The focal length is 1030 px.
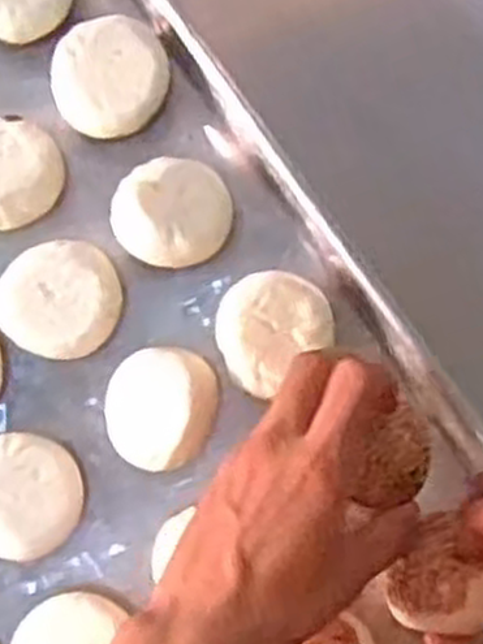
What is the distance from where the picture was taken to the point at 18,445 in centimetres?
48.4

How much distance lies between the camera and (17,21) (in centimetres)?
52.7

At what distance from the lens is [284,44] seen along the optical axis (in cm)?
55.7

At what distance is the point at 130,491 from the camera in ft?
1.672

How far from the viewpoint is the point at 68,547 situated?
1.659ft

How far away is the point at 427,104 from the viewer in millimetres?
550

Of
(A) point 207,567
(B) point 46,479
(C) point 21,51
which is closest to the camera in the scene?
(A) point 207,567

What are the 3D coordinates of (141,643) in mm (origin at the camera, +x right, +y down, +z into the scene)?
(-37, 119, 381)

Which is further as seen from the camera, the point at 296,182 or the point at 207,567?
the point at 296,182

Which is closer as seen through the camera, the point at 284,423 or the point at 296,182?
the point at 284,423

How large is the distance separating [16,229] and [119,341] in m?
0.075

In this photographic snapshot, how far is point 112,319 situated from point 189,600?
0.160 m

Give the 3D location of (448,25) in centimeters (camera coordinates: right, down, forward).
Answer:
(10.8, -15.5, 54.5)

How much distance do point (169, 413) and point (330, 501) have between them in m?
0.112

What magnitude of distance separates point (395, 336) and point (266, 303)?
0.065 metres

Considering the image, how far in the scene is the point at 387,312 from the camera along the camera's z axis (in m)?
0.497

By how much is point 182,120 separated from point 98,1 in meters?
0.078

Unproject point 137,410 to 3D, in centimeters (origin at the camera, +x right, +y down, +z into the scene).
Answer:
(-4.9, 4.2, 48.9)

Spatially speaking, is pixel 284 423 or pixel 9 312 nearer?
pixel 284 423

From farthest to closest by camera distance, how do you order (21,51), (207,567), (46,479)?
(21,51), (46,479), (207,567)

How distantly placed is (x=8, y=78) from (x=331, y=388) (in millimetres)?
260

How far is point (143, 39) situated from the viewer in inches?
20.46

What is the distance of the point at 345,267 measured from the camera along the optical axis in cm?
50.8
